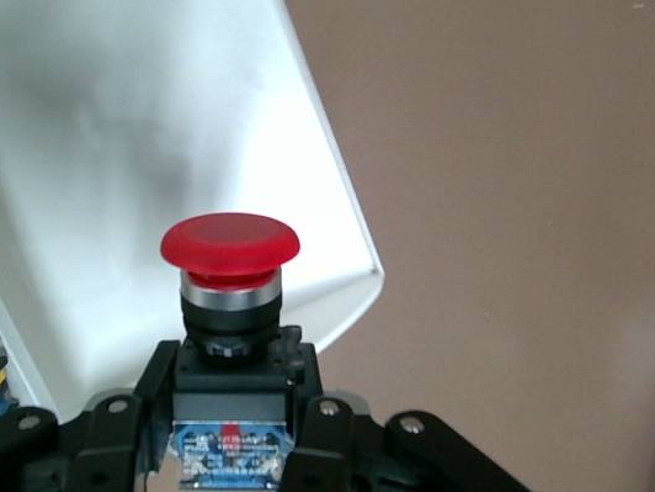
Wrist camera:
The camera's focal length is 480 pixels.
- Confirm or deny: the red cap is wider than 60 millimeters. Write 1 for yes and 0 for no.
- 0
